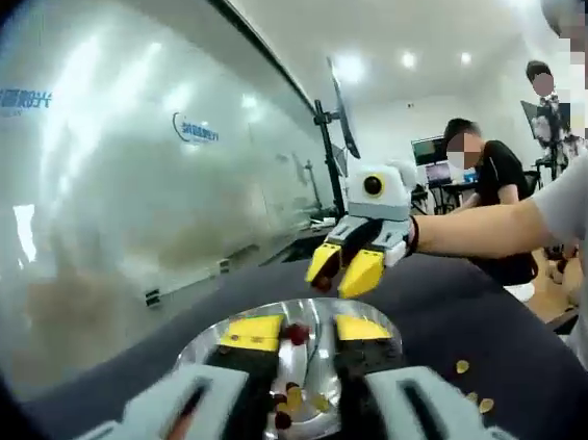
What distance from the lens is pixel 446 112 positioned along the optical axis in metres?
2.63

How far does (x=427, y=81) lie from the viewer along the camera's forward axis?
7.609 ft

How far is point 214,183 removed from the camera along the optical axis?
30.24 inches

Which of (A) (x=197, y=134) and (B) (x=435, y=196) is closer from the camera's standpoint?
(A) (x=197, y=134)

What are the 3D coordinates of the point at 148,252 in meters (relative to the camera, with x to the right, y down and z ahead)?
(-0.372, 0.078, 0.467)

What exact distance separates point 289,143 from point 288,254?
0.92 m

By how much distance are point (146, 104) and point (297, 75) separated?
214.8 centimetres

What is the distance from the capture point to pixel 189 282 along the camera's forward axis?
1.955 ft

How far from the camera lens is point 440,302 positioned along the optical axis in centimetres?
30.0

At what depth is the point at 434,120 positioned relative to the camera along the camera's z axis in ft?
9.02

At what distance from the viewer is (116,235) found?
38.0 cm

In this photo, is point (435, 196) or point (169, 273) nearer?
point (169, 273)

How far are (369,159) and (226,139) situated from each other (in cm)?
288.4

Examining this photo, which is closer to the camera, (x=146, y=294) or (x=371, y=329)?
(x=371, y=329)

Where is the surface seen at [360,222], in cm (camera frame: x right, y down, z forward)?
(8.5, 0.2, 27.4)

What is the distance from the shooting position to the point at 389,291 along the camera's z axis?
15.95 inches

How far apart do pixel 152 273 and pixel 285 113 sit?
1617 mm
